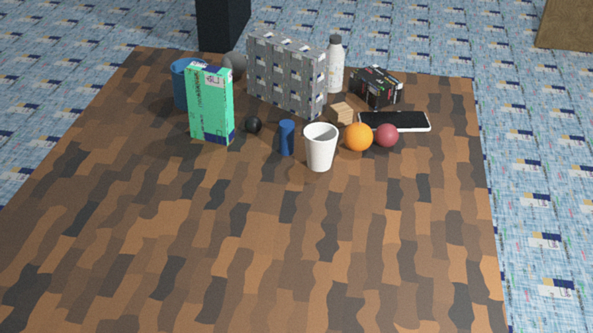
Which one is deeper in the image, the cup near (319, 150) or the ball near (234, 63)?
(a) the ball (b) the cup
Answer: (a) the ball
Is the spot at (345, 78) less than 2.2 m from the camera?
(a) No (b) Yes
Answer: (b) Yes
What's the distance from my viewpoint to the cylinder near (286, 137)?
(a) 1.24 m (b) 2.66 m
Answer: (a) 1.24 m
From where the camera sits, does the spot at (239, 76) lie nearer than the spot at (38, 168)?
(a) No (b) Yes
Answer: (a) No
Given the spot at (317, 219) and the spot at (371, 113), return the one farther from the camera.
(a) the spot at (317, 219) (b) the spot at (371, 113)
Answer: (b) the spot at (371, 113)
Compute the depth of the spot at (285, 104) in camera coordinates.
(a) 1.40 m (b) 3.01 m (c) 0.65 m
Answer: (a) 1.40 m
